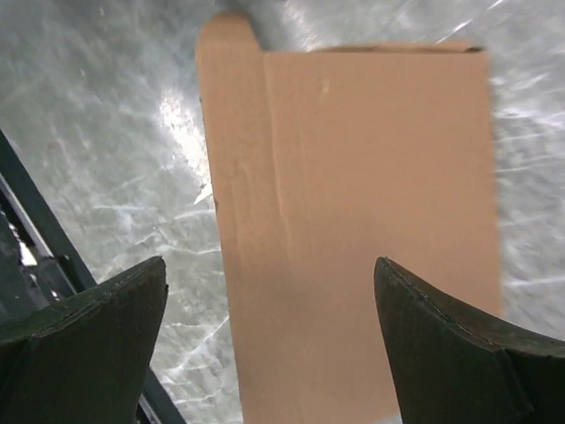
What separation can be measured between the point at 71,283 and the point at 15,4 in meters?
0.210

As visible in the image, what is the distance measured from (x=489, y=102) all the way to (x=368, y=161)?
9.9 centimetres

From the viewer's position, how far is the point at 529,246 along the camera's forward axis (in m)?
0.255

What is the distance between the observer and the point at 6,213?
307 mm

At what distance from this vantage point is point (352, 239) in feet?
0.704

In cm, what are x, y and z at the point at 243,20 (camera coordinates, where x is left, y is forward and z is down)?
(2.6, 26.8, -12.9)

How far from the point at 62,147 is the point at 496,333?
0.310 metres

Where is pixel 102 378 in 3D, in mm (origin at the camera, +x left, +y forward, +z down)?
(44, 96, 41)

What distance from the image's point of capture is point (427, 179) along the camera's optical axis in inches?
9.21

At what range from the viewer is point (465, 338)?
7.5cm

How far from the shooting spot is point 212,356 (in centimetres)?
29.3

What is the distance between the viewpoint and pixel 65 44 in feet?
0.945

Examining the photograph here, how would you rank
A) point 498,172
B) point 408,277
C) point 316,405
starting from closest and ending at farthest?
point 408,277, point 316,405, point 498,172

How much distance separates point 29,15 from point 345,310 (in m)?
0.304

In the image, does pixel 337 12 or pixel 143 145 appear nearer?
pixel 337 12

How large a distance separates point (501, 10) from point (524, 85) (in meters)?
0.048

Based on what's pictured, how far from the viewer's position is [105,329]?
98 millimetres

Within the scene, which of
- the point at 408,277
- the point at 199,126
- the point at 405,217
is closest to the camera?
the point at 408,277

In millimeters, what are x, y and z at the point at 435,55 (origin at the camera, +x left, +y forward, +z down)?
(-91, 235, -93)

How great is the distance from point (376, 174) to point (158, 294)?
0.445 feet

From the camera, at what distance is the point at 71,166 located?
296 millimetres

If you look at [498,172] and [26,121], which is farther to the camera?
[26,121]

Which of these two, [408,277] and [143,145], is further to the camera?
[143,145]
